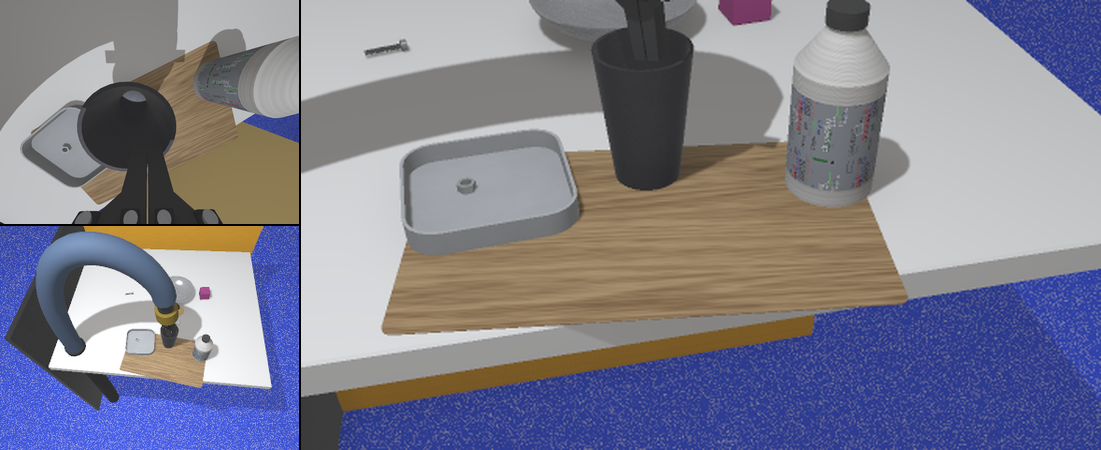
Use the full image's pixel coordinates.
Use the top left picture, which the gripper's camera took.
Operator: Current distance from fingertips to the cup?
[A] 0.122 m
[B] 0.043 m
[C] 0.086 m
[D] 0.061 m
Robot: C
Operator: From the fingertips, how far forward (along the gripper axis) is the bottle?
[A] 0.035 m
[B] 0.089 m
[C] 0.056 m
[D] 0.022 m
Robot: D
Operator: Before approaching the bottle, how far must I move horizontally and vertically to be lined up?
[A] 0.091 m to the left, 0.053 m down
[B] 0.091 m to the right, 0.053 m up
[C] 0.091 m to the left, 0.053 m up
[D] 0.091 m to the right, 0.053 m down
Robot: B
